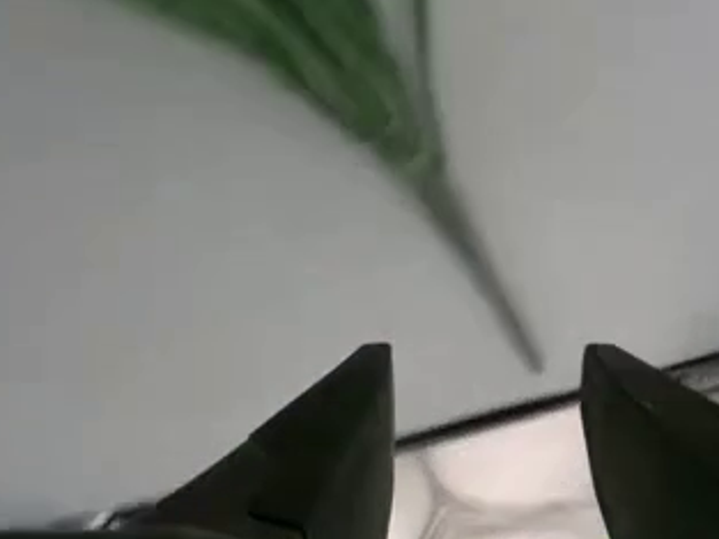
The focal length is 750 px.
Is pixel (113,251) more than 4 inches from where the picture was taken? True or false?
true
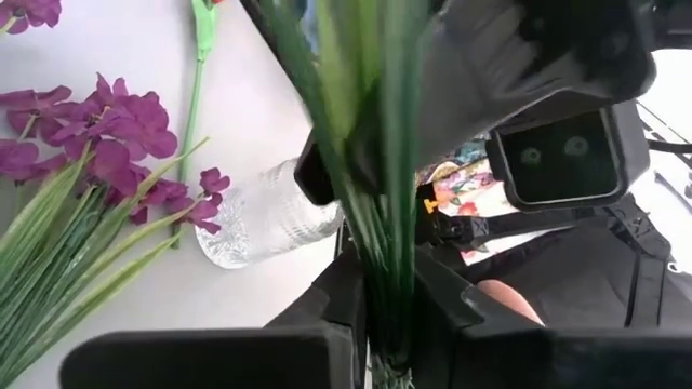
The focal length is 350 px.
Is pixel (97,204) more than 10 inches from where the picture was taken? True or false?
false
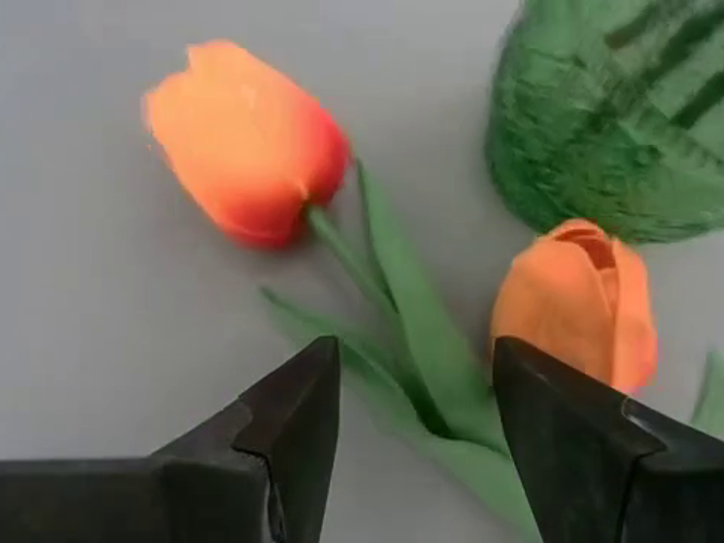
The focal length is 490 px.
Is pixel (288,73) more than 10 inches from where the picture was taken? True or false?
false
